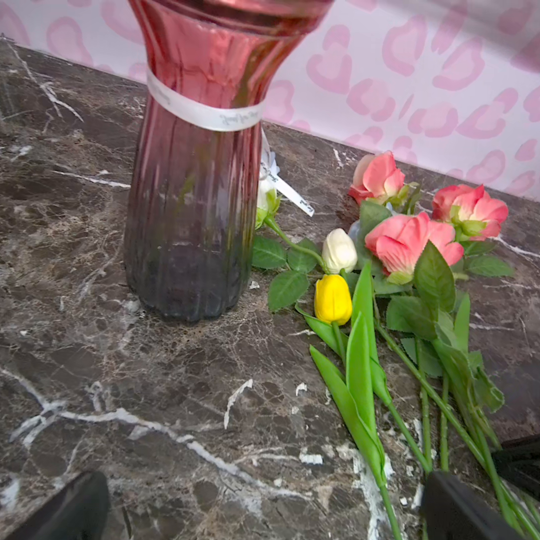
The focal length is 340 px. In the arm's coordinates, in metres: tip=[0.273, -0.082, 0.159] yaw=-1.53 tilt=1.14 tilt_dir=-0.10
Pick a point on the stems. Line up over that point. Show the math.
Stems: at (387, 503)
Where the gripper would land: (192, 533)
Gap right in the image: about 0.132 m
Gap up in the image: about 0.019 m
Image right, in the arm's axes = (cos(yaw), sin(yaw)) = (cos(-1.53), sin(-1.53)) = (0.041, -0.999)
Image up, in the arm's axes = (-sin(yaw), cos(yaw)) = (0.999, 0.041)
Move = gap right * image right + gap up * image up = 0.132 * (0.041, -0.999) + 0.019 * (0.999, 0.041) = (0.024, -0.131) m
New position = tip + move = (0.273, -0.082) + (0.024, -0.131) = (0.297, -0.213) m
Distance to move = sqrt(0.024^2 + (-0.131)^2) = 0.133 m
Lined up to begin with (within 0.02 m)? 0.133 >= 0.02, so no
